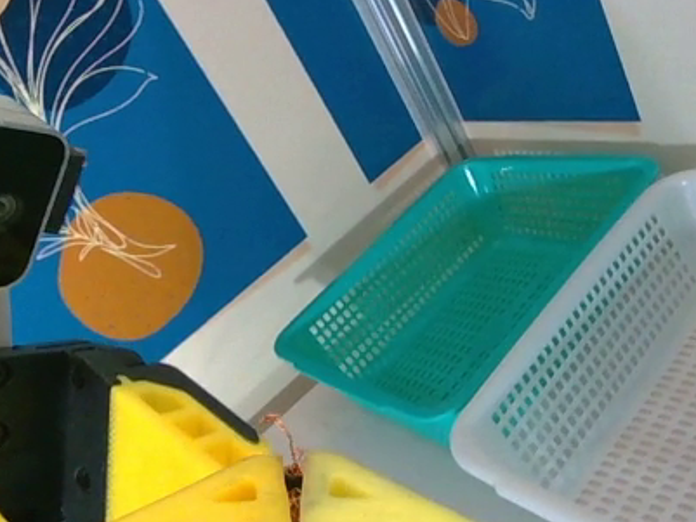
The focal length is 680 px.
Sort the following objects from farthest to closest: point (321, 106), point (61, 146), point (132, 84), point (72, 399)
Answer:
1. point (321, 106)
2. point (132, 84)
3. point (72, 399)
4. point (61, 146)

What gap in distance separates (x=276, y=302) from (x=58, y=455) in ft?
2.154

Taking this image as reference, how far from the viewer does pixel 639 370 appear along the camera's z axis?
1.933 ft

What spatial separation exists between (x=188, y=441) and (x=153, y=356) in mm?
631

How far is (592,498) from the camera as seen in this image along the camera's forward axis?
0.527 meters

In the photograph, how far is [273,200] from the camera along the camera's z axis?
80.4cm

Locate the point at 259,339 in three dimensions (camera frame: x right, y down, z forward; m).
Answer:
(-0.109, 0.095, 0.826)

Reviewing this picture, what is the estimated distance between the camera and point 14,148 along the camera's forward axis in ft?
0.472

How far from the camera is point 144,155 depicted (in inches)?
27.97

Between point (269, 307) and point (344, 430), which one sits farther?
point (269, 307)

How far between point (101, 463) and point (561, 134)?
0.702m

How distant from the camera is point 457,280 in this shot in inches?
32.68

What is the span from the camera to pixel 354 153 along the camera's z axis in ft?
2.801

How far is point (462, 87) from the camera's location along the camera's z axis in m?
0.847

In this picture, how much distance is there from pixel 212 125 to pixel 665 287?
477 millimetres

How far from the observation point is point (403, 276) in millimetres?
801

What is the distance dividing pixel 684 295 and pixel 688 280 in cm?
1.5

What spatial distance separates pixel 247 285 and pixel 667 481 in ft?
1.551

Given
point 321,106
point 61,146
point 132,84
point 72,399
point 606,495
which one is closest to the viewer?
point 61,146

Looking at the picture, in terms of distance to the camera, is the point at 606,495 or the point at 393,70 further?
the point at 393,70

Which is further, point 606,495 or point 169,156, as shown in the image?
point 169,156

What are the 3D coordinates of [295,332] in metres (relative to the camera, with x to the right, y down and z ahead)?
(-0.056, 0.075, 0.723)

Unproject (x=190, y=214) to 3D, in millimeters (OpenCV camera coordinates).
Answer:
(-177, -52, 750)
